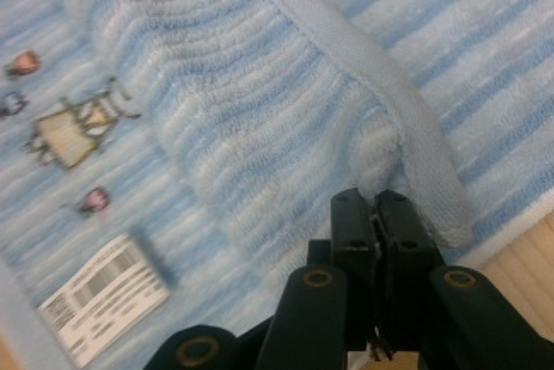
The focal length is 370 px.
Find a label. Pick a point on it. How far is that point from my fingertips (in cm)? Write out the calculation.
Where the fingertips would meet: at (359, 226), depth ≈ 11.2 cm
Label: at (106, 299), depth ≈ 11.3 cm
Ahead = object depth - fingertip depth = 11.3 - 11.2 = 0.1 cm
Right of the fingertips ≈ -7.8 cm
Down from the fingertips ≈ 2.3 cm
Distance = sqrt(ahead^2 + right^2 + down^2) = sqrt(0.1^2 + (-7.8)^2 + 2.3^2) = 8.1 cm
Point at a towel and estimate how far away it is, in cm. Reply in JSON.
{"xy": [227, 94], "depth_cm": 12.8}
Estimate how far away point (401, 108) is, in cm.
11.8
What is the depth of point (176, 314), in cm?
11.3
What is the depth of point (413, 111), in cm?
11.9
